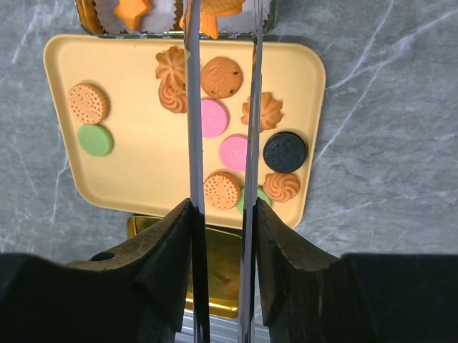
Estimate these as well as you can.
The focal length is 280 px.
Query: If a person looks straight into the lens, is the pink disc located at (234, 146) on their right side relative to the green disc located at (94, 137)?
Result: no
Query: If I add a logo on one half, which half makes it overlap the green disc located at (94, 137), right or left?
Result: left
